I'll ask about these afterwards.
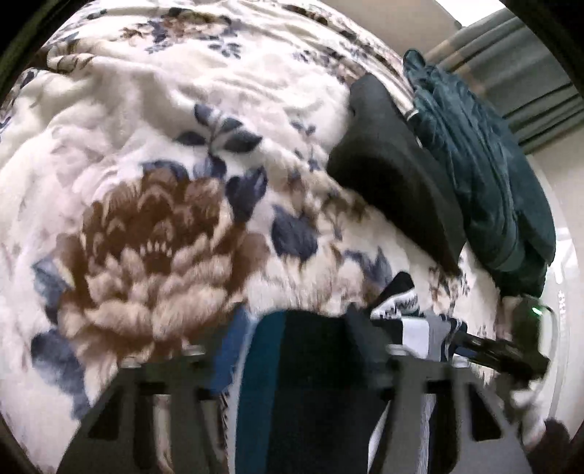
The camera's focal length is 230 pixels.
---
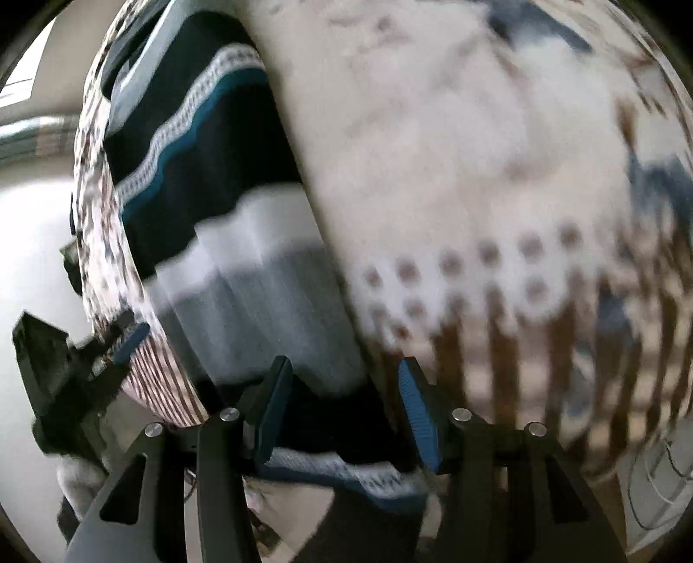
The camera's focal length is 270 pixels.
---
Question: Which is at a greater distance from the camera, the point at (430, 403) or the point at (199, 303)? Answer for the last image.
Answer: point at (199, 303)

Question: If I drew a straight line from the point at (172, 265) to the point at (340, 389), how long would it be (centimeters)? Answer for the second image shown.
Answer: 16.4

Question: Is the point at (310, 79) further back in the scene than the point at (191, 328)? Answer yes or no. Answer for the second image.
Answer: No

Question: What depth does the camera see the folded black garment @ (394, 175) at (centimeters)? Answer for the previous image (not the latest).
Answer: 20.0

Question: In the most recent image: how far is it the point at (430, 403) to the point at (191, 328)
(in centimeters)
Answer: 18.4

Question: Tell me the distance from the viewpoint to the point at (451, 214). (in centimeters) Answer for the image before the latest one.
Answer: 30.8

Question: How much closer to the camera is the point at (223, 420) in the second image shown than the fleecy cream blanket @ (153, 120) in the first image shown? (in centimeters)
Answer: 5.9

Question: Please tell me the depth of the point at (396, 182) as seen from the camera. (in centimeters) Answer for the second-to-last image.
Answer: 20.6

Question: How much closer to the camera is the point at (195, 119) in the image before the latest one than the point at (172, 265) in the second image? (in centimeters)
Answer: 4.4

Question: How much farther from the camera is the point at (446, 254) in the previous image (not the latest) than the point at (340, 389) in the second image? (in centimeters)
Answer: 14.3

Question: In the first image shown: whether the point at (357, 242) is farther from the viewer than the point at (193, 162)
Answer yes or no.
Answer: Yes

